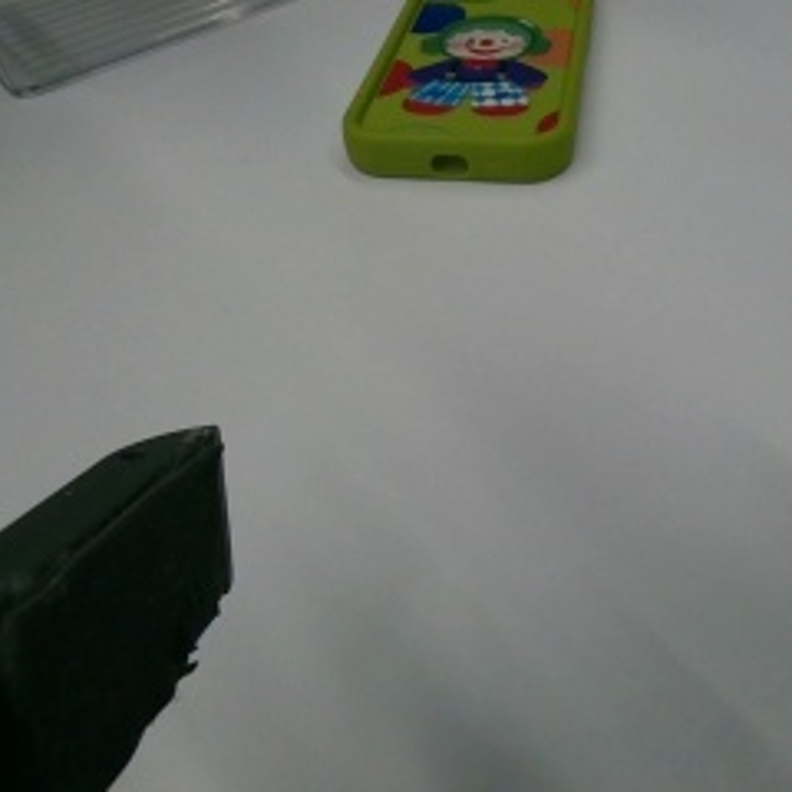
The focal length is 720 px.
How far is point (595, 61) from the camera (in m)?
0.276
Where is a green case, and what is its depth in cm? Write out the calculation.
Pixel: (463, 110)
Edges: (361, 90), (579, 90)
Size in the image = 579 - 361 = 218 px
True size ≈ 7.4 cm
Distance = focal length · true size / size in the image = 720 · 7.4 / 218 = 24.4 cm
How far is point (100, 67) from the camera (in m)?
0.295
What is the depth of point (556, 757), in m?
0.122
